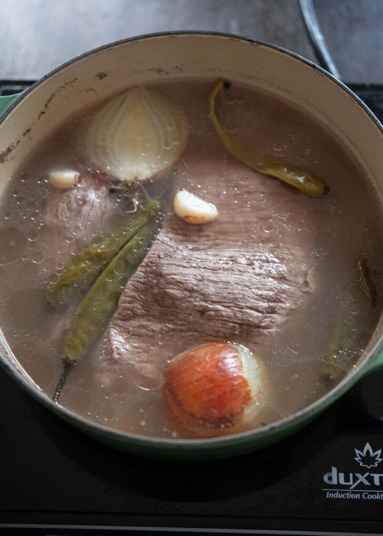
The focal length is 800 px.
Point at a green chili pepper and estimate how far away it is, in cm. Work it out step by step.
Pixel: (103, 300)
Opposite edges: (53, 398), (156, 220)
Span in the image = sqrt((156 - 53)^2 + (398 - 220)^2) = 206 px
Physical span: about 13.3 cm
Depth = focal length * physical span / span in the image = 800 * 13.3 / 206 = 51.7 cm
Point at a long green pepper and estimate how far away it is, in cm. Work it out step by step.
Pixel: (263, 158)
Opposite edges: (209, 113), (316, 195)
Span in the image = sqrt((316 - 209)^2 + (195 - 113)^2) = 135 px
Physical span: about 9.6 cm
Depth = focal length * physical span / span in the image = 800 * 9.6 / 135 = 56.9 cm
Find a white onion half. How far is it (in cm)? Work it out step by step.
Pixel: (136, 135)
Opposite edges: (88, 151), (185, 119)
Span in the image = sqrt((185 - 88)^2 + (151 - 119)^2) = 102 px
Physical span: about 7.5 cm
Depth = focal length * physical span / span in the image = 800 * 7.5 / 102 = 58.8 cm
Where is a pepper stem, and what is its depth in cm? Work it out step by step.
Pixel: (62, 378)
Opposite edges: (54, 401), (69, 360)
Span in the image = sqrt((69 - 54)^2 + (401 - 360)^2) = 44 px
Physical span: about 2.7 cm
Depth = focal length * physical span / span in the image = 800 * 2.7 / 44 = 49.1 cm
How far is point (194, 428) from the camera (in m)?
0.471
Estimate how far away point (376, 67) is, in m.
0.691
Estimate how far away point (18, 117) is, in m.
0.544
